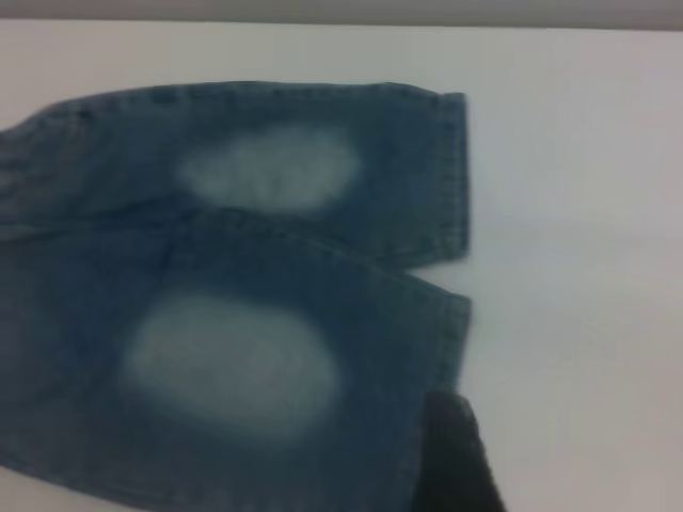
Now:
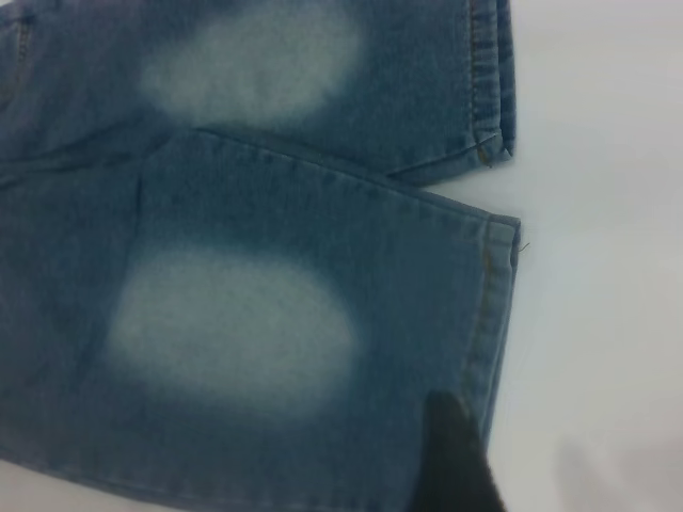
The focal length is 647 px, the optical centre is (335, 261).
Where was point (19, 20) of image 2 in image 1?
[77, 113]
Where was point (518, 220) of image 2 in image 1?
[470, 299]
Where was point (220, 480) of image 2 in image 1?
[209, 488]
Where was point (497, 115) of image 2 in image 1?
[457, 226]
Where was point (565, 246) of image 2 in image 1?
[504, 323]
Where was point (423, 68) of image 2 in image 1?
[403, 188]
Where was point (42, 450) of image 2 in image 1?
[42, 458]
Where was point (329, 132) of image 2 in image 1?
[328, 223]
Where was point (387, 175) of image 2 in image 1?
[372, 258]
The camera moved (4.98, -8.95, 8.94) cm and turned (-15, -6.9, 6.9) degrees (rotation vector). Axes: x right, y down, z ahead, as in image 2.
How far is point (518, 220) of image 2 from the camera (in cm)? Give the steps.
In image 1: (470, 299)
Lens distortion: small
Without the rotation = (470, 299) rotated by (15, 6.9, -6.9) degrees = (551, 104)
Disparity in y = 104 - 220 = -116 px
Pixels from centre = 104 - 261 = -157 px
Depth = (focal length × move down - pixels from centre × move ahead) / disparity = (647 × (-8.95) - (-157) × 8.94) / (-116) = (-5790.65 - (-1403.58)) / (-116) = -4387.07 / (-116) = 37.8 cm
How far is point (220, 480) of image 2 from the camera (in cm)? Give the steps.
In image 1: (209, 488)
Lens distortion: small
Without the rotation = (209, 488) rotated by (15, 6.9, -6.9) degrees = (310, 316)
Disparity in y = 316 - 480 = -164 px
Pixels from centre = 316 - 261 = 55 px
Depth = (focal length × move down - pixels from centre × move ahead) / disparity = (647 × (-8.95) - 55 × 8.94) / (-164) = (-5790.65 - 491.7) / (-164) = -6282.35 / (-164) = 38.3 cm
